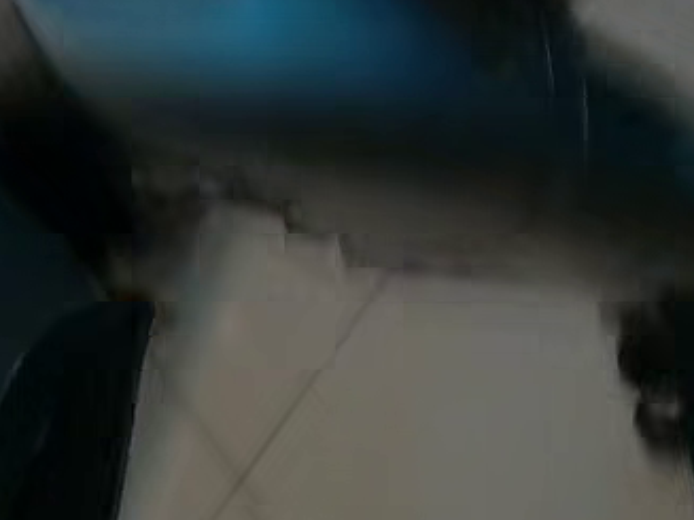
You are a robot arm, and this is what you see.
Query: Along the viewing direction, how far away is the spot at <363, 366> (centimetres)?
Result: 91.8 centimetres
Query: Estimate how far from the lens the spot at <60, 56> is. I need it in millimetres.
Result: 155 millimetres
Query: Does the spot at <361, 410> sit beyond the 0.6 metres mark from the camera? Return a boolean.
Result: true
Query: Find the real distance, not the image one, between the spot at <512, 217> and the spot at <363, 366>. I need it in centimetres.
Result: 72.0 centimetres
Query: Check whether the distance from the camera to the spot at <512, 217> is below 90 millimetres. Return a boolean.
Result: false
